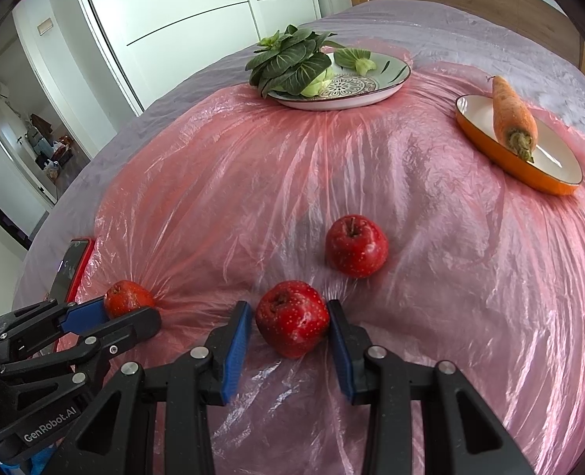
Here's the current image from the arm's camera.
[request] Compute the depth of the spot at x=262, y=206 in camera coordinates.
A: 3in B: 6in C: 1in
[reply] B
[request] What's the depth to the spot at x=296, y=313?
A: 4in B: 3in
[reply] A
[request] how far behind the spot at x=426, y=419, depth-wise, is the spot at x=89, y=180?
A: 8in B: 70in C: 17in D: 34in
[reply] A
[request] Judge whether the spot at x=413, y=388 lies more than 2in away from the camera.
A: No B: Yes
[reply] B
